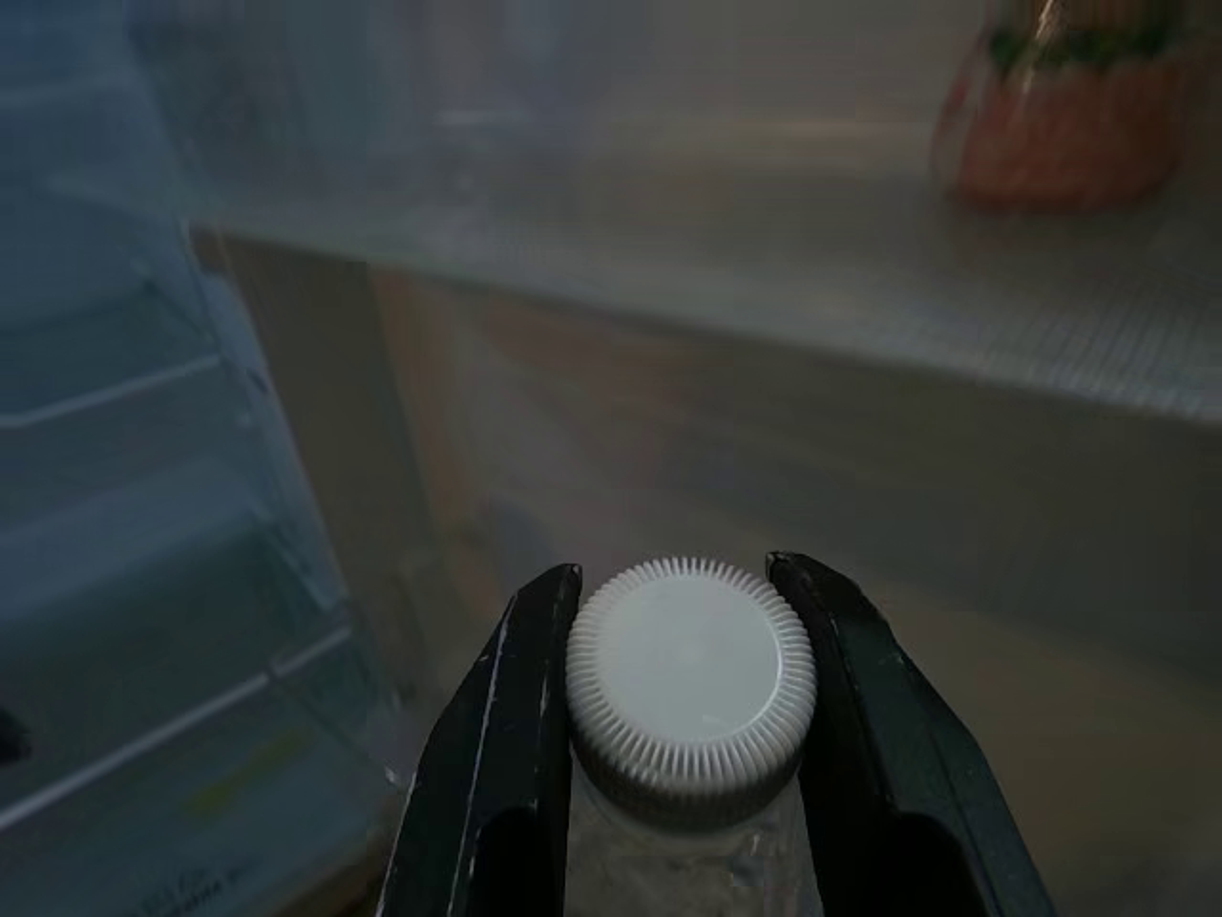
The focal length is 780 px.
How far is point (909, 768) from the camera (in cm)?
6.8
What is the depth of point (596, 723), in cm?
7.6
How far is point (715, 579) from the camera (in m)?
0.084
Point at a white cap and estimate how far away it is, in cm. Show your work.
Position in the image: (690, 654)
Edge pixels: (691, 560), (691, 828)
Size in pixels = 828 - 560 = 268 px
Actual size ≈ 2.7 cm
Distance from the camera = focal length · actual size / size in pixels = 780 · 2.7 / 268 = 7.9 cm
